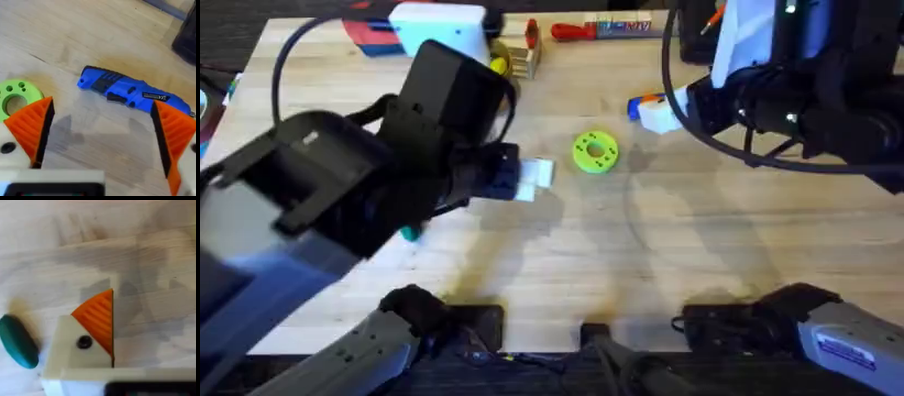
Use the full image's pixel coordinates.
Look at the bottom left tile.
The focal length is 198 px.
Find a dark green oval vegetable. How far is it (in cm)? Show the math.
Location: (17, 340)
Endpoints: (1, 317), (34, 367)
Size in the image = √((34 - 1)² + (367 - 317)²) = 60 px
Real size ≈ 8.9 cm
Distance = focal length · real size / size in the image = 198 · 8.9 / 60 = 29.4 cm
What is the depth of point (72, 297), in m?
0.311
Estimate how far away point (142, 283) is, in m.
0.316
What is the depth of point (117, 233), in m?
0.312
